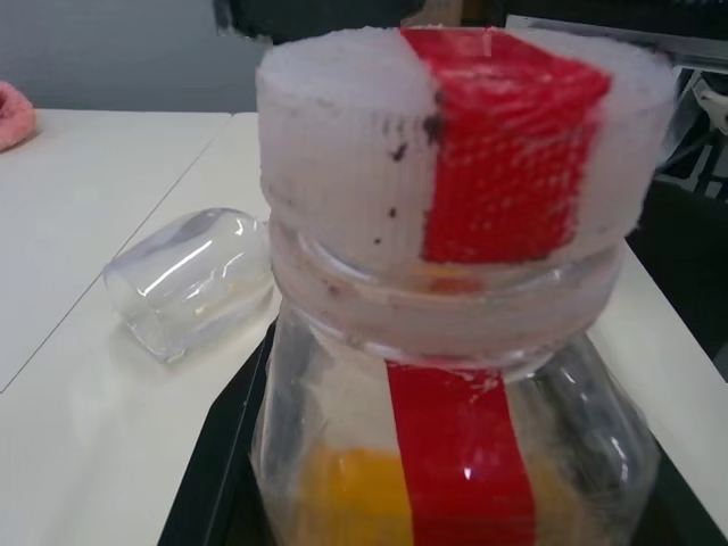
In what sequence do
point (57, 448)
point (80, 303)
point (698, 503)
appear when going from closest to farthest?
point (698, 503)
point (57, 448)
point (80, 303)

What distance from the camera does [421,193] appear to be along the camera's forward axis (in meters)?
0.082

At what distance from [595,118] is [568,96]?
15 millimetres

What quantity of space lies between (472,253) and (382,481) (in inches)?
1.80

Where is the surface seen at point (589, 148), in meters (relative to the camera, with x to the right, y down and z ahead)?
(0.046, -0.026, 0.093)

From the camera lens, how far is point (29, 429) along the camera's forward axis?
22.3 cm

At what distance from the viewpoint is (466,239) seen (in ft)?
0.287

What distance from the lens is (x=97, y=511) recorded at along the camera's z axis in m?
0.191

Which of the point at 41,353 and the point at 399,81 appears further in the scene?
the point at 41,353

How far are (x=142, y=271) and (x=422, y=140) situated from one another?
231mm

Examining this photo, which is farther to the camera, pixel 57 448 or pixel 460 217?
pixel 57 448

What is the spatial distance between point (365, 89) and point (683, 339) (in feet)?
0.923

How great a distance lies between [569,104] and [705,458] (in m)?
0.213

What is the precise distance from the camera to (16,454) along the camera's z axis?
0.213 m

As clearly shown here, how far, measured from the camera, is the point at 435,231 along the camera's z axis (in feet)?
0.283

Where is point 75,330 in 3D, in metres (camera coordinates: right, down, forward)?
(-0.183, 0.036, 0.279)

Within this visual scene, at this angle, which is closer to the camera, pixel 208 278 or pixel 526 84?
pixel 526 84

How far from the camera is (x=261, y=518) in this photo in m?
0.064

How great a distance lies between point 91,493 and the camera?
0.648 ft

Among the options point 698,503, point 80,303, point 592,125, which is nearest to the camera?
point 698,503

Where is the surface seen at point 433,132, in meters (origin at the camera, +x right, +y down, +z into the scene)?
(0.011, -0.023, 0.073)

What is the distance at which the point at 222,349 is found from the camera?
0.866 ft
